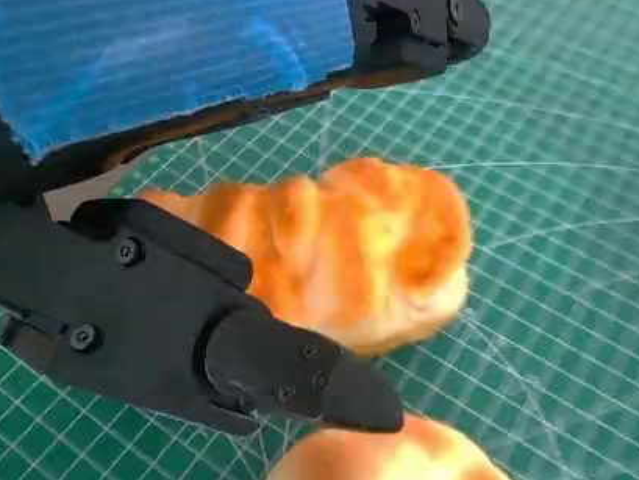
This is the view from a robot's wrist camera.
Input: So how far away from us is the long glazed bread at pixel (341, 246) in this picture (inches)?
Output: approximately 7.4 in
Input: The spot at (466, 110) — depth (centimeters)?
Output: approximately 27.7 cm
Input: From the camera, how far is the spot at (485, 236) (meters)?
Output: approximately 0.234 m
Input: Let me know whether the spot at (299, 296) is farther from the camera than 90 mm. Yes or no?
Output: yes
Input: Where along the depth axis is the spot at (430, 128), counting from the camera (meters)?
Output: approximately 0.270 m
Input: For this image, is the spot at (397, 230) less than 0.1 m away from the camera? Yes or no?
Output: no
